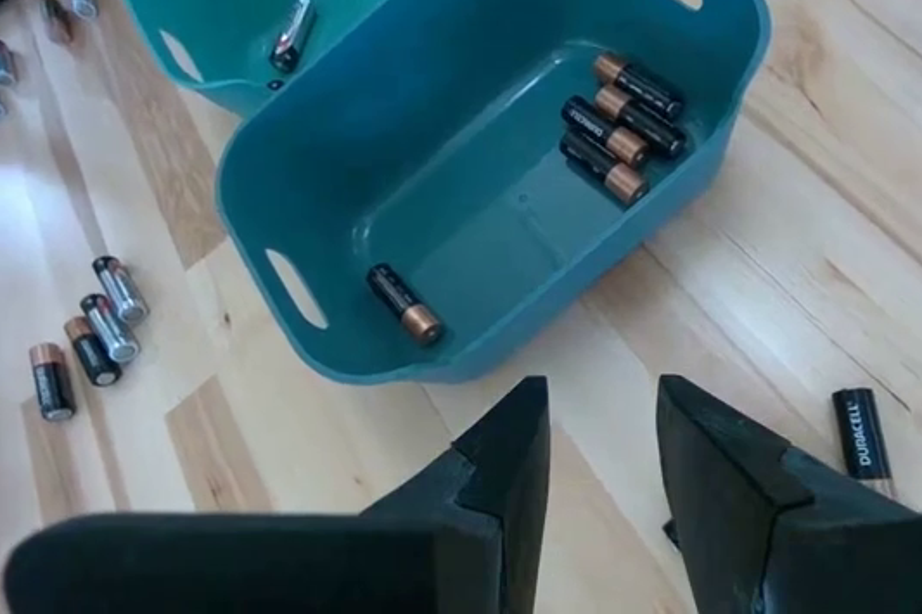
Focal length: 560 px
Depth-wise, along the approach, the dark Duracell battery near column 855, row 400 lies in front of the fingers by 8cm.
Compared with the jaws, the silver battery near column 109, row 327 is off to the left.
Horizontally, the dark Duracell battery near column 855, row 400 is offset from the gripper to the right.
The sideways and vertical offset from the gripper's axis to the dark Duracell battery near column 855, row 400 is 10cm to the right and 5cm down.
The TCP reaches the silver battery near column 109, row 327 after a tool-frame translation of 26cm to the left, 7cm down and 20cm forward.
